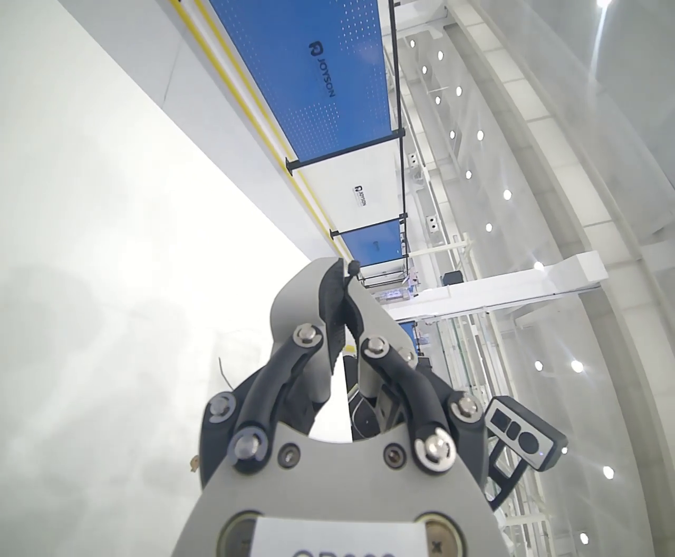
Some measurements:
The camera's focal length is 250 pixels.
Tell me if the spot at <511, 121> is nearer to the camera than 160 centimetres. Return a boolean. false
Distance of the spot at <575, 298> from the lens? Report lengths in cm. 350.6
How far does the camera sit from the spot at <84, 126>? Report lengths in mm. 180
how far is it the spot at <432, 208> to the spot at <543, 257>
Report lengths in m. 2.368
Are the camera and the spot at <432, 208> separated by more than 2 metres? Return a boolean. true
